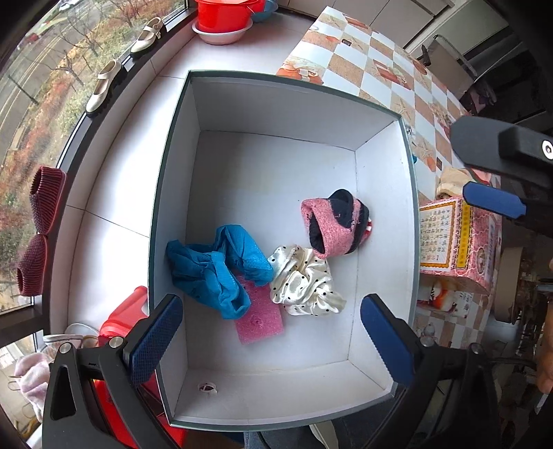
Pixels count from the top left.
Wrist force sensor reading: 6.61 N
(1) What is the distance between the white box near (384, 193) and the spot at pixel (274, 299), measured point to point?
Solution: 6.0 inches
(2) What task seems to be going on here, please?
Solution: Possibly picking up or sorting small items
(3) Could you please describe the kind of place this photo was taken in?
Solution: It looks like an indoor space with a tiled ledge beside a window.
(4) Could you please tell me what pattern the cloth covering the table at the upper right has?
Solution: It has a checked pattern of light and brown squares with some printed pictures.
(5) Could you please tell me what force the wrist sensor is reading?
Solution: 6.61 N
